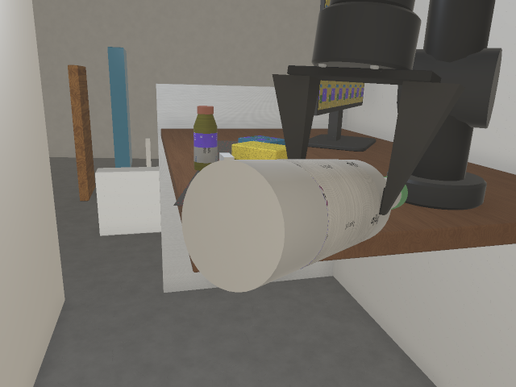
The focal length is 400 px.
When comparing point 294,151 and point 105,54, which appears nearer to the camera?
point 294,151

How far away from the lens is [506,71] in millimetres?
824

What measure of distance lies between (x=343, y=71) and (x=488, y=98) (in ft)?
1.148

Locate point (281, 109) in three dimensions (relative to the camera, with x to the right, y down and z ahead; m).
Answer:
(0.017, -0.060, 0.289)

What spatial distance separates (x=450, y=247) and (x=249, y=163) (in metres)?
0.404

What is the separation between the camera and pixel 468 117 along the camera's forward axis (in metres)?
0.538

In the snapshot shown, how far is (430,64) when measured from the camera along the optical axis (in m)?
0.543

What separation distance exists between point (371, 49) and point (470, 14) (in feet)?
1.250

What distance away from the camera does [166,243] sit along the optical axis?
4.741ft

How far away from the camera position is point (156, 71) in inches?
146.21

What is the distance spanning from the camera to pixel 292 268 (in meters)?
0.188

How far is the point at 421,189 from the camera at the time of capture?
559 millimetres

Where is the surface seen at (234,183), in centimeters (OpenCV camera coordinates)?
(-1.1, -0.4, 17.9)

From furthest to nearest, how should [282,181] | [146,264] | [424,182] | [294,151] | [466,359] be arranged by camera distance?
1. [146,264]
2. [466,359]
3. [424,182]
4. [294,151]
5. [282,181]

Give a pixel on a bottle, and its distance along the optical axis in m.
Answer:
[278,216], 0.166 m

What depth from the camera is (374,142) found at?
114.4cm

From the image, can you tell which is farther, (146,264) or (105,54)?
(105,54)

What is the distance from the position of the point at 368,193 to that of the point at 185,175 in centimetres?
50.2
